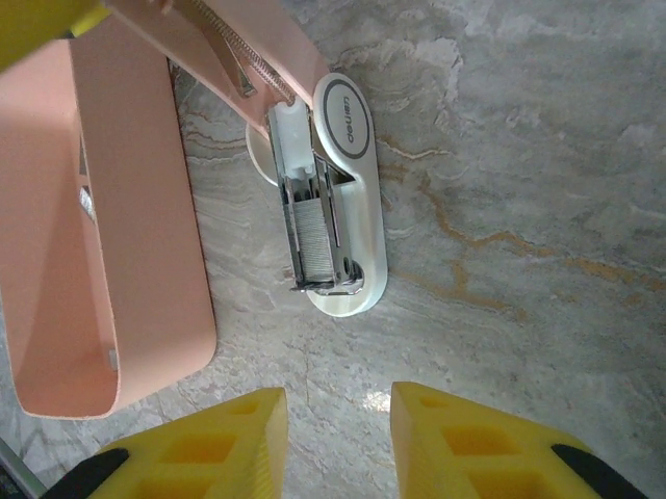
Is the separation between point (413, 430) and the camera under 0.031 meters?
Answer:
No.
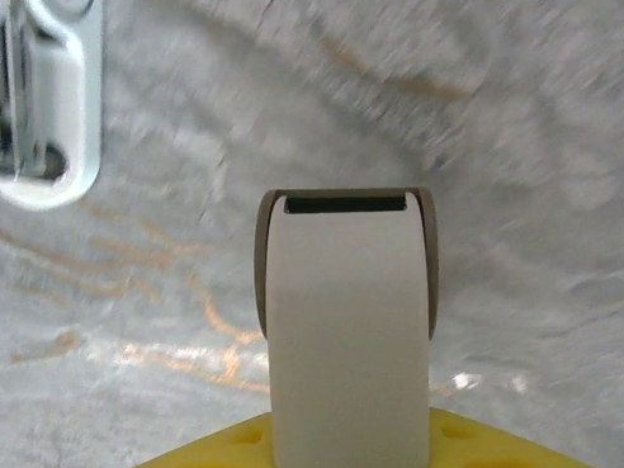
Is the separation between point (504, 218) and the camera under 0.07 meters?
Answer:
No.
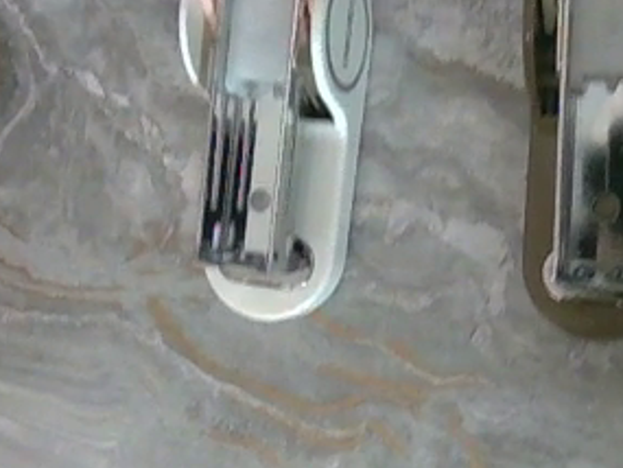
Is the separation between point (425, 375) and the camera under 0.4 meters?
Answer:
Yes.
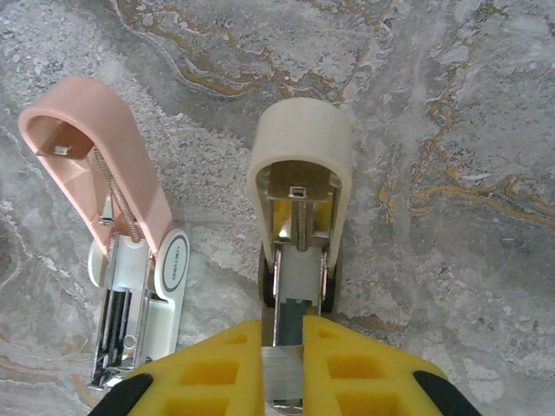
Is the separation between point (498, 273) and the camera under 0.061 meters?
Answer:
No.
